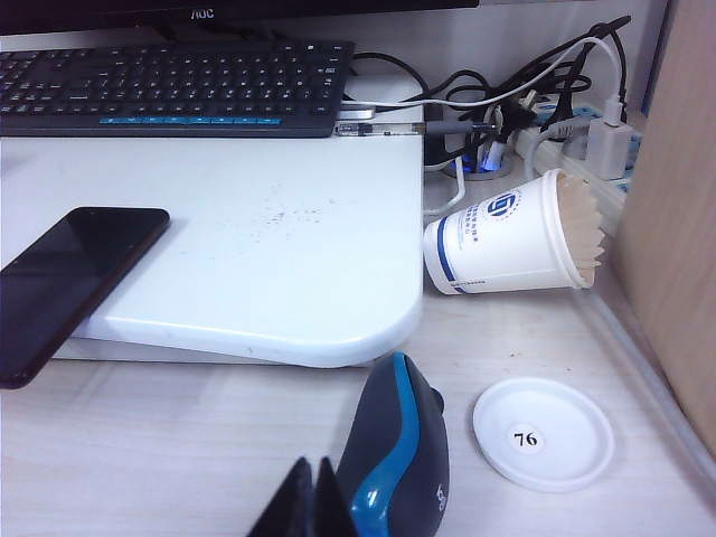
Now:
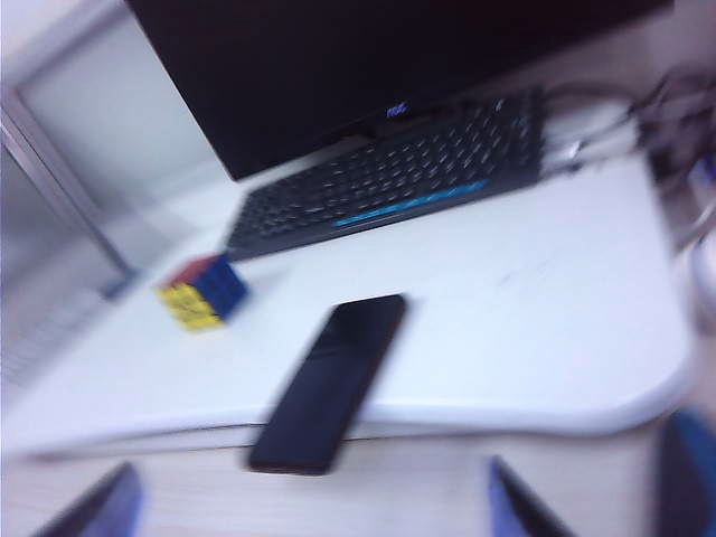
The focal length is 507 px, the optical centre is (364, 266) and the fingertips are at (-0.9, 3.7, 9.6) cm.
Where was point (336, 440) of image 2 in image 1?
[42, 353]
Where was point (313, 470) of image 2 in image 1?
[4, 382]
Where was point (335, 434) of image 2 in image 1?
[42, 347]
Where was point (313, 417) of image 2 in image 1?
[18, 325]
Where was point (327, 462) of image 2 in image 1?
[25, 376]
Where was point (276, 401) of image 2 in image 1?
out of view
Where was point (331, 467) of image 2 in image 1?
[30, 383]
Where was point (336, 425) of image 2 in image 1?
[46, 337]
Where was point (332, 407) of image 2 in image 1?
[47, 316]
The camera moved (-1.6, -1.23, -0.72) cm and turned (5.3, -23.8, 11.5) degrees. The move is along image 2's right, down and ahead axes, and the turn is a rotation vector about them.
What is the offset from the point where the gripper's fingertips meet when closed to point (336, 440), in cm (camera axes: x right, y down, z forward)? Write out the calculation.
Same point in image 1: (42, 353)
Lens distortion: small
Corrected for the turn = (42, 353) rotated by (-5.3, 23.8, -11.5) degrees = (306, 422)
Shift in x = 306 − 336 = -30 px
Pixels from centre = 306 − 364 = -58 px
Depth = (focal length × move right − pixels from centre × move ahead) ÷ shift = (507 × (-1.6) − (-58) × (-0.72)) ÷ (-30) = (-811.2 − 41.76) ÷ (-30) = -852.96 ÷ (-30) = 28.4 cm
Right of the camera = (x − centre x) × depth ÷ focal length = (336 − 364) × 28.4 ÷ 507 = -1.6 cm
Down from the camera = (y − centre y) × depth ÷ focal length = (440 − 266) × 28.4 ÷ 507 = 9.7 cm
Offset = (right, down, depth) − fingertips = (-1.6, 9.7, 28.4) − (-0.9, 3.7, 9.6) = (-0.7, 6.0, 18.8) cm
Between the fingers? no
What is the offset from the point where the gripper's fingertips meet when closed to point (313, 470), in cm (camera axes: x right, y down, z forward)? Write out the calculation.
Same point in image 1: (4, 382)
Lens distortion: small
Corrected for the turn = (4, 382) rotated by (-5.3, 23.8, -11.5) degrees = (282, 451)
Shift in x = 282 − 313 = -31 px
Pixels from centre = 282 − 364 = -82 px
Depth = (focal length × move right − pixels from centre × move ahead) ÷ shift = (507 × (-1.6) − (-82) × (-0.72)) ÷ (-31) = (-811.2 − 59.04) ÷ (-31) = -870.24 ÷ (-31) = 28.1 cm
Right of the camera = (x − centre x) × depth ÷ focal length = (313 − 364) × 28.1 ÷ 507 = -2.8 cm
Down from the camera = (y − centre y) × depth ÷ focal length = (470 − 266) × 28.1 ÷ 507 = 11.3 cm
Offset = (right, down, depth) − fingertips = (-2.8, 11.3, 28.1) − (-0.9, 3.7, 9.6) = (-1.9, 7.6, 18.5) cm
Between the fingers? no
